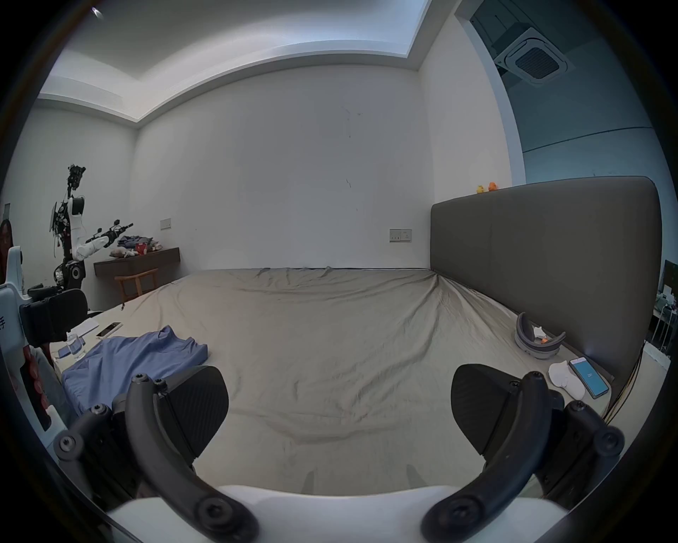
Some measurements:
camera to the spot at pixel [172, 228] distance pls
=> 1.47 m.
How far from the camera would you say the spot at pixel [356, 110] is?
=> 1.26 m.
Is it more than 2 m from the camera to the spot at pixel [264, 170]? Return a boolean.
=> False
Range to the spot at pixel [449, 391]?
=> 0.32 m.
